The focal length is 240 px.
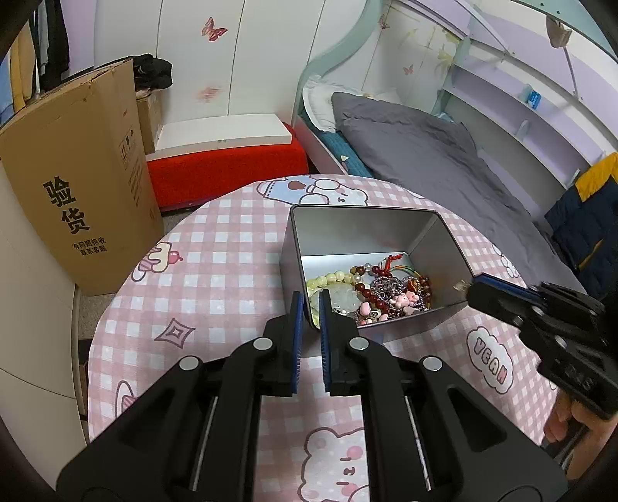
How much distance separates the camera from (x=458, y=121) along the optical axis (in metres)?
1.45

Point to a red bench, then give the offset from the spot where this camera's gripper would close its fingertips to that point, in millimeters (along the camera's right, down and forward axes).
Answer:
[228,174], offset (-371, -322, 879)

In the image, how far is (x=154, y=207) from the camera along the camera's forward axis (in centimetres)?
84.8

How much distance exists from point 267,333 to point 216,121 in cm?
124.6

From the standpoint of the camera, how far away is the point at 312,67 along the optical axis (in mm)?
1050

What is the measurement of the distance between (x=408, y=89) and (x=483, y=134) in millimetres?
639

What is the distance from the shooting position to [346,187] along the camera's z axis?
302 mm

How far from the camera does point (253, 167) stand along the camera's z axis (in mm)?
1041

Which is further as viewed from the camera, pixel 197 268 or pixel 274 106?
pixel 274 106

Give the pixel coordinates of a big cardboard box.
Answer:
(77,193)

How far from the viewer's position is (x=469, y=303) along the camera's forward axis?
11.9 cm

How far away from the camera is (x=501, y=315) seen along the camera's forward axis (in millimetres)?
98

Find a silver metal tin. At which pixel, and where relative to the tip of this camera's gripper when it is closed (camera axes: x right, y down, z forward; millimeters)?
(363, 216), offset (44, -52, 62)

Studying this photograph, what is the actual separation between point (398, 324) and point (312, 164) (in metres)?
1.13

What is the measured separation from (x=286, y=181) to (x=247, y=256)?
121 millimetres

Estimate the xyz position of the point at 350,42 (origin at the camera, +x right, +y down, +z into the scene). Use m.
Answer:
(0.218, -1.071, 0.971)

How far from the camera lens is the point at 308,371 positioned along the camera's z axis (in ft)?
0.51

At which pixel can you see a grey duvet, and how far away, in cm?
(425, 162), 90.2 cm

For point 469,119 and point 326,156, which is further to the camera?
point 469,119

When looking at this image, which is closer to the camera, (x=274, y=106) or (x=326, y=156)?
(x=326, y=156)

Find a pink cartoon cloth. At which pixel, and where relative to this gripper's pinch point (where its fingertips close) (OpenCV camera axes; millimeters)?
[216, 270], offset (-81, -6, 64)

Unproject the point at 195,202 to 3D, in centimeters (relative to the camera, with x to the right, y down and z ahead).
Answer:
(-55.1, -16.9, 104.0)
